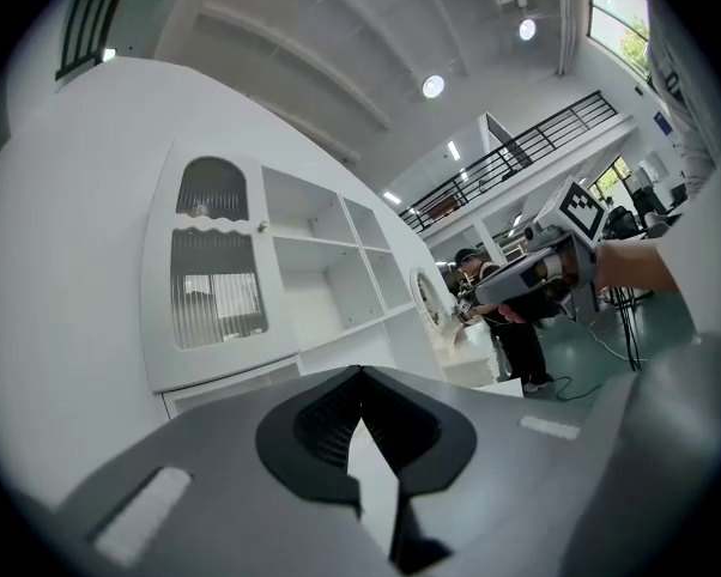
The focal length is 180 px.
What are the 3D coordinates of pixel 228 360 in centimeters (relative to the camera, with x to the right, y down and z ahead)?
(-23.6, 13.2, 27.0)

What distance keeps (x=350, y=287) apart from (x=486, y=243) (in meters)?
3.801

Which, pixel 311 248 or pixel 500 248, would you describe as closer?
pixel 311 248

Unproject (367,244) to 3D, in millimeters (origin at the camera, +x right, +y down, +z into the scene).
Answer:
(39, -255, 1029)

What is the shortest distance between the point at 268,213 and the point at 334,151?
4.634 m

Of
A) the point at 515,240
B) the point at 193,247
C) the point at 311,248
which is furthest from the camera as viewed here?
the point at 515,240

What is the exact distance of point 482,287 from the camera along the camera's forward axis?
19.3cm

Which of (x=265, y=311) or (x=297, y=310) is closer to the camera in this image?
(x=265, y=311)

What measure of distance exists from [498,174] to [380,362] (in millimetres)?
4699

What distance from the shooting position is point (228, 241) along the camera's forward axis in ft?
1.146

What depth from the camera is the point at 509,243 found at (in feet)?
16.426

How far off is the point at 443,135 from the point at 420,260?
4.286 meters

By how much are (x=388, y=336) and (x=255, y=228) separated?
865mm

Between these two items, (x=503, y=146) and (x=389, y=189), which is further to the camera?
(x=389, y=189)

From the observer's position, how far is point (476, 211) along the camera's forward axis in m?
3.330

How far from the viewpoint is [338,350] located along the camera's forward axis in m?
0.753

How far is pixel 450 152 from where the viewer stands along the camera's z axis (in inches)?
164.88

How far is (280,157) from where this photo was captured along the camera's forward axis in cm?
95.4

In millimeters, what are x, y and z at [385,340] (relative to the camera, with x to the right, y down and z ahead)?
(138, 295, 997)

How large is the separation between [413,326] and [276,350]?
2.450ft

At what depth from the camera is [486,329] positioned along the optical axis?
1.482m

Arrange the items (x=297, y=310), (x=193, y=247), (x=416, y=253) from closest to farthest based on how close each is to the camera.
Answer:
(x=193, y=247), (x=297, y=310), (x=416, y=253)

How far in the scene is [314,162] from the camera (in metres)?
1.238
